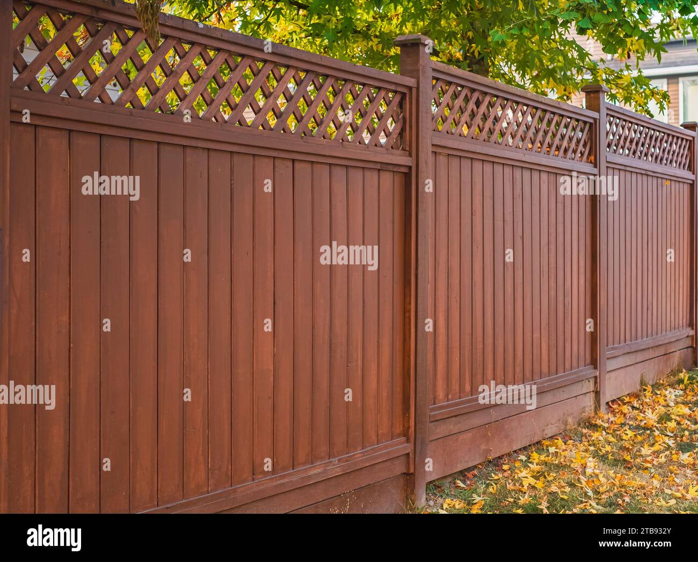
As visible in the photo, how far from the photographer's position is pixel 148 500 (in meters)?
3.20

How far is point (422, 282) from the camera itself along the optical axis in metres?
4.59

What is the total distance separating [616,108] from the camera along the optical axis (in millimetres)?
7125

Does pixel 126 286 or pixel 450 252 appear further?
pixel 450 252

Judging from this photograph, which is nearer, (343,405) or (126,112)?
(126,112)

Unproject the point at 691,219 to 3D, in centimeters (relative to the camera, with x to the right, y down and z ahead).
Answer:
(419, -75, 919)

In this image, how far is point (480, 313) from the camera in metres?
5.25

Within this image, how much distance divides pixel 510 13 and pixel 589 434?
150 inches

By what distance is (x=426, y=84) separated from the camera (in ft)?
15.2

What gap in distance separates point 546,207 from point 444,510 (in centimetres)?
266

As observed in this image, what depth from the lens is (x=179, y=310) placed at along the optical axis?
3289mm

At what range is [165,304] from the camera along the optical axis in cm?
323

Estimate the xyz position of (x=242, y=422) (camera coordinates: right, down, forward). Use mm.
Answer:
(-504, 675, 3576)

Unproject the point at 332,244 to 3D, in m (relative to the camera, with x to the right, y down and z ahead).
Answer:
(-0.09, -0.20, 4.07)

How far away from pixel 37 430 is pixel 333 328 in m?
1.69

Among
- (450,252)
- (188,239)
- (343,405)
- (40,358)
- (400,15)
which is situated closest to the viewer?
(40,358)

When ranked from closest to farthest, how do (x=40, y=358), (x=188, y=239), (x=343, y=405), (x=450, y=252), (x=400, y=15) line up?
(x=40, y=358) → (x=188, y=239) → (x=343, y=405) → (x=450, y=252) → (x=400, y=15)

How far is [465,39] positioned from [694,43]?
40.2ft

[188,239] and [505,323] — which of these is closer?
[188,239]

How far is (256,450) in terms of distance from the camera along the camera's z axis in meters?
3.64

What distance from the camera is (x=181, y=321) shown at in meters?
3.29

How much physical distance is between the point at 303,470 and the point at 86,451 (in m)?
1.24

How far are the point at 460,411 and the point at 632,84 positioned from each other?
6.05 m
